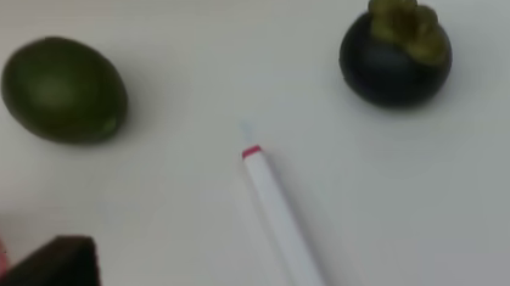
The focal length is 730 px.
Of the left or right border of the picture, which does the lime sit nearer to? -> Left.
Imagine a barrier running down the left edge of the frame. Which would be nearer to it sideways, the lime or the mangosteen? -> The lime.
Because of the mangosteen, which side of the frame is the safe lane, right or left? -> Left.
